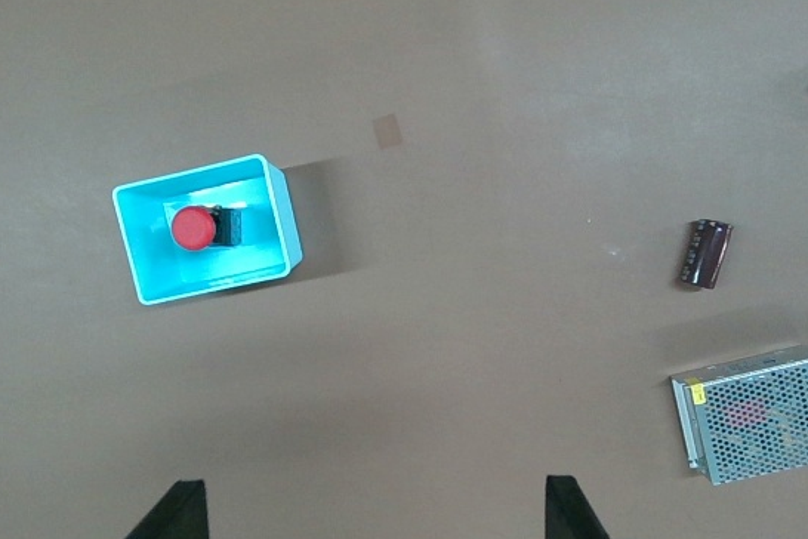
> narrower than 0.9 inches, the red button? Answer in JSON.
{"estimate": false}
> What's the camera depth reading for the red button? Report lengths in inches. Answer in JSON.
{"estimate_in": 19.5}
